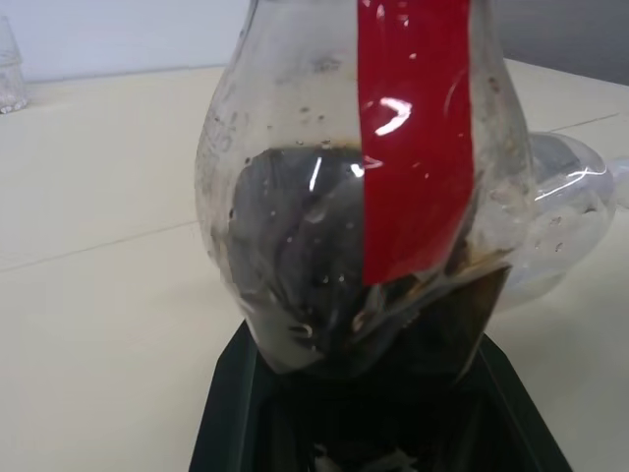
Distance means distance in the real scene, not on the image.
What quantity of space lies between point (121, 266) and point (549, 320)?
0.201 m

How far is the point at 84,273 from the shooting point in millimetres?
190

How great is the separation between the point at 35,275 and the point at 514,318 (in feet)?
0.733

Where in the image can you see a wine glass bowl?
(565, 215)

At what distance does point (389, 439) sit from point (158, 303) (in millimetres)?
135

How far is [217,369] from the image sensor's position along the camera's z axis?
66 mm

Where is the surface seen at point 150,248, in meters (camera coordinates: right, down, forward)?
(-0.086, 0.005, 0.206)

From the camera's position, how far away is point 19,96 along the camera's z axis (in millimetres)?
393

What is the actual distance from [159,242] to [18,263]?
69 millimetres

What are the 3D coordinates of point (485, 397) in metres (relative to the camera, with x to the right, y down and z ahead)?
(0.029, 0.027, 0.064)

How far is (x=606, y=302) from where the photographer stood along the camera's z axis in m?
0.174

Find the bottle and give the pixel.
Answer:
[354,198]

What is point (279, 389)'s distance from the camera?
0.063 m

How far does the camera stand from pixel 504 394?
6.3 centimetres

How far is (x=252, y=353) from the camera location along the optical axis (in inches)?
2.71

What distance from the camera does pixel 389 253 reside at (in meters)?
0.074
